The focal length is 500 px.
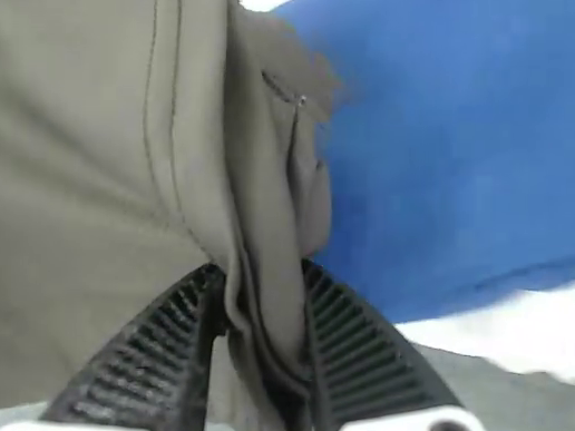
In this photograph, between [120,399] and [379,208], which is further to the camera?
[379,208]

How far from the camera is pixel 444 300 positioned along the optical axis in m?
0.19

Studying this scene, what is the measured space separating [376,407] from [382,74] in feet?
0.48

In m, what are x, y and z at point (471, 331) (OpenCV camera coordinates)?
(0.075, 0.047, 0.208)

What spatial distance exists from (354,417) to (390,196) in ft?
0.40

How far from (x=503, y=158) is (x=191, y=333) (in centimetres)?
14.3

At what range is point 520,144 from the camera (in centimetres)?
19.2

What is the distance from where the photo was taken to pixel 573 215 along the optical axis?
0.615 ft

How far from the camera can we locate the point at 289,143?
16.4cm

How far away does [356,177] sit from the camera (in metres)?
0.20

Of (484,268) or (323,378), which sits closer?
(323,378)

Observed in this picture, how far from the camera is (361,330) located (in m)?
0.10

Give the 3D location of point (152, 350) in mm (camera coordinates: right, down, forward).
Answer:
(-25, 25, 96)

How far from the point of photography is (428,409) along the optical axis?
0.274 ft

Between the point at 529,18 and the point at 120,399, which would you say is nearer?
the point at 120,399

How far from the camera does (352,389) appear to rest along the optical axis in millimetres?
89

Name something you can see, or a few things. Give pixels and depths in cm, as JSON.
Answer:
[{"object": "white shirt", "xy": [520, 334], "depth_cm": 20.7}, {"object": "folded blue shirt", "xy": [497, 145], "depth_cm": 19.3}]
